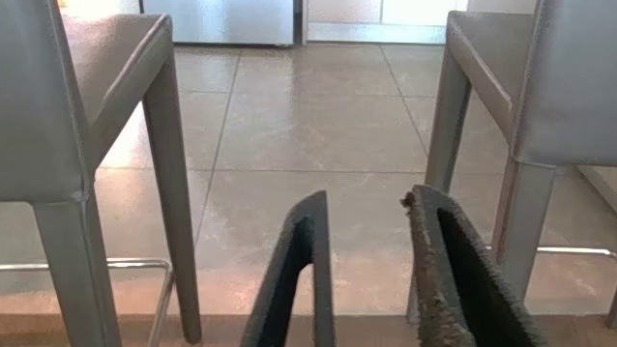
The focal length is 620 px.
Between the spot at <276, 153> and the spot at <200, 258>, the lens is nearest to the spot at <200, 258>.
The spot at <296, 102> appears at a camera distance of 2.07 metres.
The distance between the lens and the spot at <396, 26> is 2.64 metres.
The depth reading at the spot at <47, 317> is 1.12 metres.
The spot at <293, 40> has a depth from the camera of 2.60 metres.
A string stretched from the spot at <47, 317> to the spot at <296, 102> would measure 1.15 metres.
